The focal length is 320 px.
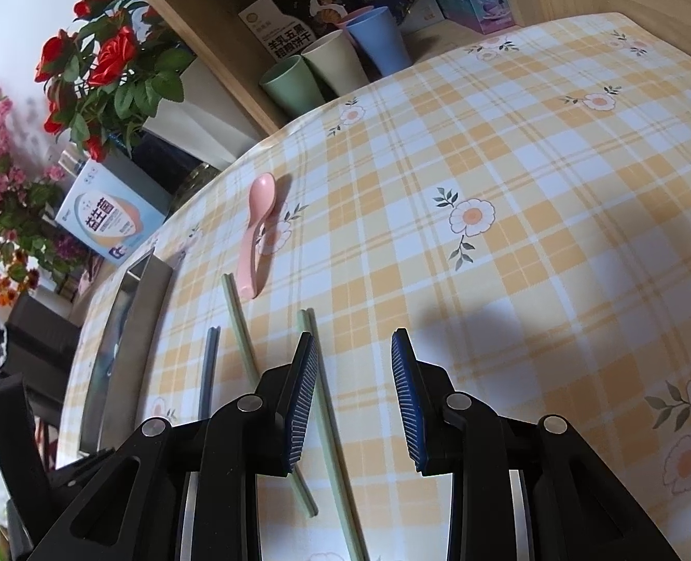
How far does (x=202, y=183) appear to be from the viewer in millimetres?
601

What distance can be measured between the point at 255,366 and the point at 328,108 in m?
0.32

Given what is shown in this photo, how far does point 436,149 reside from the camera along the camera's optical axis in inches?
9.37

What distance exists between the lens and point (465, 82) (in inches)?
10.63

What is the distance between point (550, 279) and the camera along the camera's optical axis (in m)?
0.14

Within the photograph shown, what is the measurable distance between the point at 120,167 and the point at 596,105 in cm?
76.6

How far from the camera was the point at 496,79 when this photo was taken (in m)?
0.25

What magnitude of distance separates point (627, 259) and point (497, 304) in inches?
3.12

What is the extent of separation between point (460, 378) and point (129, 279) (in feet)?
1.49

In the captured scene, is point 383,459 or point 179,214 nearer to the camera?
point 383,459

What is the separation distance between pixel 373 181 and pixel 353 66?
0.26 m

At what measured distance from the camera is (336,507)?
137 mm

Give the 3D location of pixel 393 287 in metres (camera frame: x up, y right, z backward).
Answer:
(-0.004, 0.029, -0.192)

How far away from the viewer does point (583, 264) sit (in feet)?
0.44

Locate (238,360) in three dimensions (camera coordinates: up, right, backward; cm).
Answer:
(-6.1, -8.2, -23.2)

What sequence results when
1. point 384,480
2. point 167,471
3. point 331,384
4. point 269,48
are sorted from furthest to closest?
point 269,48 → point 331,384 → point 384,480 → point 167,471

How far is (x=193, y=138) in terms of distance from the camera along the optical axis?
39.7cm

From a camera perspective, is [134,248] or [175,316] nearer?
[175,316]

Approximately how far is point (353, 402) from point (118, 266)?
831 mm

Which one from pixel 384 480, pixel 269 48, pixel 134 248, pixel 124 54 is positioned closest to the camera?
pixel 384 480

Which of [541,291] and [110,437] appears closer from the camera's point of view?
[541,291]

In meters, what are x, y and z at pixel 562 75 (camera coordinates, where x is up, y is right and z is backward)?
(0.190, 0.204, -0.203)

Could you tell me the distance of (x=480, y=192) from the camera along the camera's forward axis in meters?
0.19
